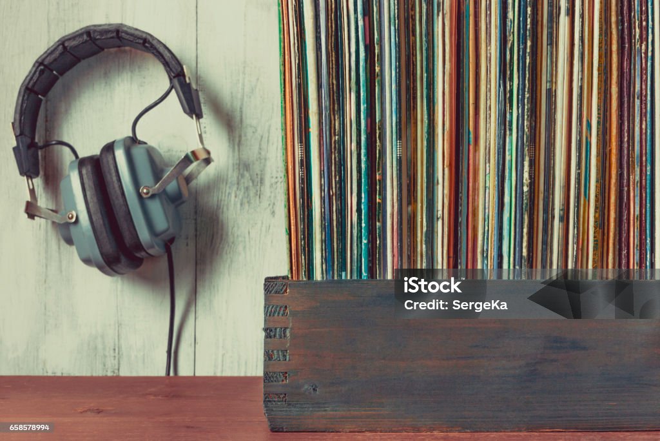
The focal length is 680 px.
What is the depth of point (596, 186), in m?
0.474
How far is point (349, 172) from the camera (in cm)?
47.1
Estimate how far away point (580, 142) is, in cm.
47.6
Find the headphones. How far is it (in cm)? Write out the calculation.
Pixel: (120, 170)
Opposite edges: (85, 28), (131, 270)
Span in the image = sqrt((131 - 85)**2 + (270 - 28)**2) = 246 px
True span ~ 20.5 cm
Depth = focal length * true span / span in the image = 680 * 20.5 / 246 = 56.7 cm
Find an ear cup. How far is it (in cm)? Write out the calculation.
Pixel: (104, 218)
Opposite edges: (83, 157), (124, 272)
Span in the image = sqrt((124 - 83)**2 + (272 - 157)**2) = 122 px
True span ~ 10.0 cm
Depth = focal length * true span / span in the image = 680 * 10.0 / 122 = 55.7 cm
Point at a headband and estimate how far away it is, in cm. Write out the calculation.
Pixel: (70, 59)
Opposite edges: (15, 112), (164, 45)
Span in the image = sqrt((164 - 15)**2 + (112 - 45)**2) = 163 px
True span ~ 14.3 cm
Depth = focal length * true span / span in the image = 680 * 14.3 / 163 = 59.7 cm
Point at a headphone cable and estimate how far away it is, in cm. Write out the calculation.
Pixel: (171, 305)
Opposite edges: (169, 376), (170, 242)
Span in the image = sqrt((170 - 169)**2 + (376 - 242)**2) = 134 px
True span ~ 12.0 cm
Depth = focal length * true span / span in the image = 680 * 12.0 / 134 = 60.9 cm
